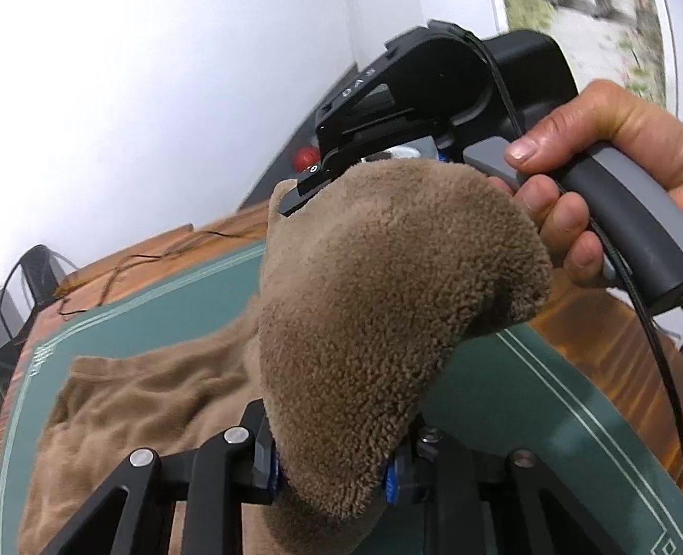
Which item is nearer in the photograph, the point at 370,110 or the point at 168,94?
the point at 370,110

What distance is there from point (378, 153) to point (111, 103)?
1965 millimetres

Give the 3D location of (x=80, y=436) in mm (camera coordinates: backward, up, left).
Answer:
(-224, -169, 282)

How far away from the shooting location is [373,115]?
14.7 centimetres

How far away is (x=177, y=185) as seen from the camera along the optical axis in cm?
172.5

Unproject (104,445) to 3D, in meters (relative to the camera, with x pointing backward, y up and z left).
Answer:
(-0.223, -0.169, 0.241)

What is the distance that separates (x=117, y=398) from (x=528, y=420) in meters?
0.43

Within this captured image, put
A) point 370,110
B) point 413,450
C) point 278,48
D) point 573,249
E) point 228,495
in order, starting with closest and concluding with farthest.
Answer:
point 228,495 → point 413,450 → point 573,249 → point 370,110 → point 278,48

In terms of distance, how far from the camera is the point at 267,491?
5.9 cm

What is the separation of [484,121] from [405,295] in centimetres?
11.5

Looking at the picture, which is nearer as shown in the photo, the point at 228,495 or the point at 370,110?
the point at 228,495

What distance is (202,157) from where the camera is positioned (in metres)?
1.74

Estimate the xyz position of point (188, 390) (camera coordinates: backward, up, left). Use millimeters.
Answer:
(-285, -116, 158)

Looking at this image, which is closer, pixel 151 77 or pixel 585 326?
pixel 585 326

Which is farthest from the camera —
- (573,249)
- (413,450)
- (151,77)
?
(151,77)

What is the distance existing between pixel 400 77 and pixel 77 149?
204.4 cm

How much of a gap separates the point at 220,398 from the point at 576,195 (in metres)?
0.32

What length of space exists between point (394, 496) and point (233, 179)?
2103 millimetres

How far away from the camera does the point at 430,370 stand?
0.228 ft

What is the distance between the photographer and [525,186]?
4.71 inches

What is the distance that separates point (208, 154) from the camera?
1.75 metres

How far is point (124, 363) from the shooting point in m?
0.30

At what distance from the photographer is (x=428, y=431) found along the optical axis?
0.08 metres
